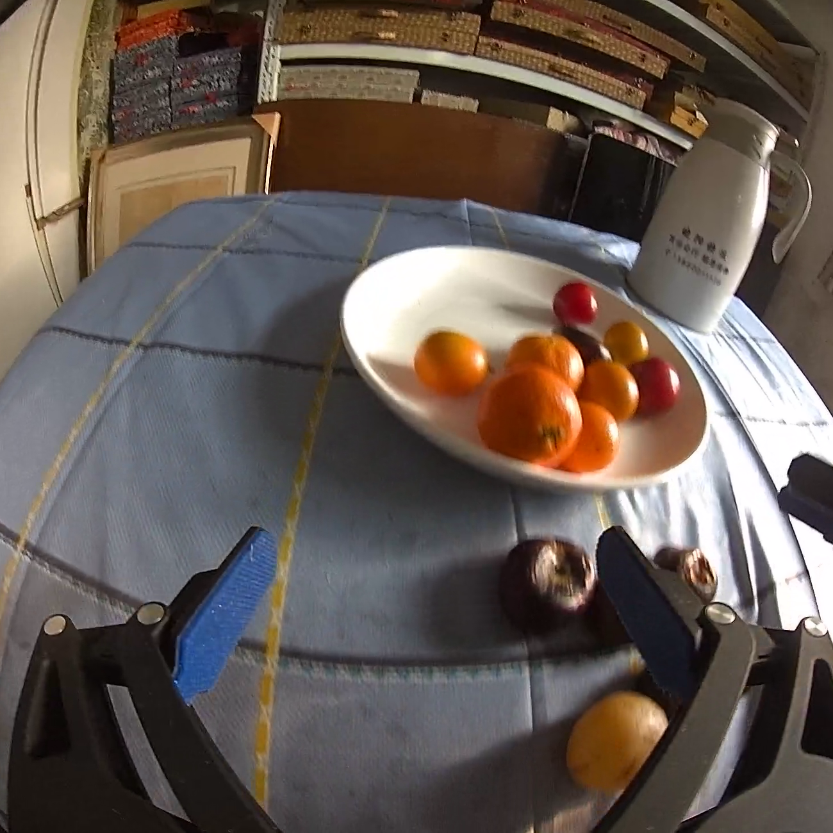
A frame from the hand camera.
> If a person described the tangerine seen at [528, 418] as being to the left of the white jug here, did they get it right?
yes
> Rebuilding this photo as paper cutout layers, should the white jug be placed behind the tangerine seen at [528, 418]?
yes
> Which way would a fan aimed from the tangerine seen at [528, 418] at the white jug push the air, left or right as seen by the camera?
right
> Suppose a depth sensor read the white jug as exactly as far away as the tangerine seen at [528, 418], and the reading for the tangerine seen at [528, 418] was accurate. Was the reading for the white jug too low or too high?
too low
